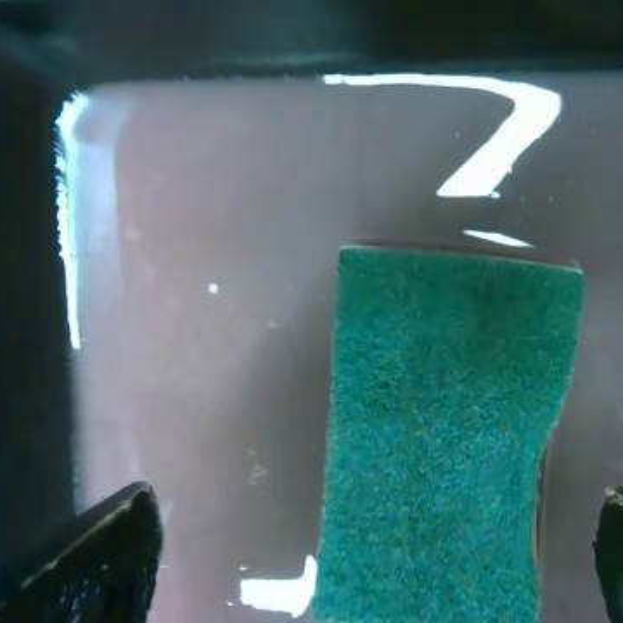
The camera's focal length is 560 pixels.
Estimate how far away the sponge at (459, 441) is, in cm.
12.5
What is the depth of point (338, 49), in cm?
13.8
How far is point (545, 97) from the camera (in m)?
0.141
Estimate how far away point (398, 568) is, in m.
0.133
